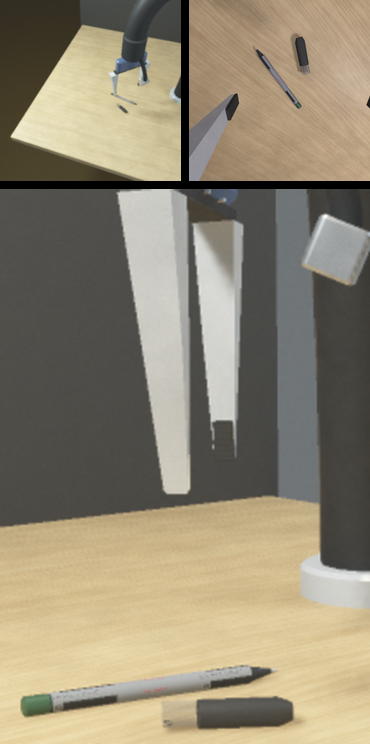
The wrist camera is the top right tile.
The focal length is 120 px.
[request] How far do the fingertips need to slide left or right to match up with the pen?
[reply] Left by 20 mm
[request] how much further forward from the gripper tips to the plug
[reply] Around 94 mm
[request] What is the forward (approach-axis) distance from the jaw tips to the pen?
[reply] Around 96 mm
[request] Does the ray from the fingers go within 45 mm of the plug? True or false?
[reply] True
